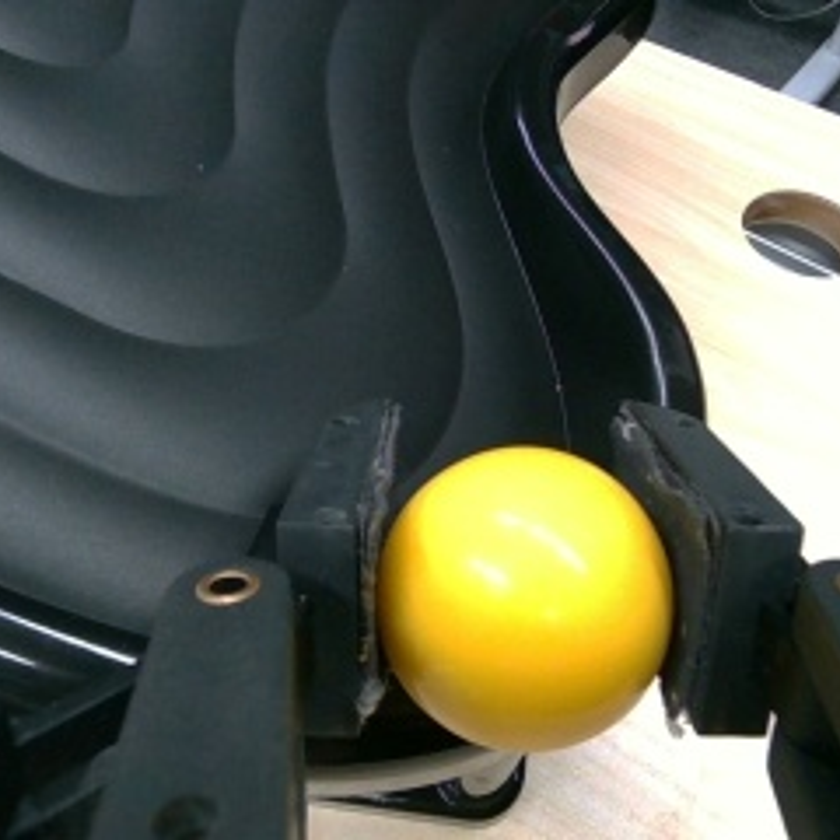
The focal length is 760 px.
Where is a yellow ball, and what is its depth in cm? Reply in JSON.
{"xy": [526, 579], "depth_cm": 7.8}
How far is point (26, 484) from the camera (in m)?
0.123
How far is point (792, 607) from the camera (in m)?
0.074
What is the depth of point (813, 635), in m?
0.068
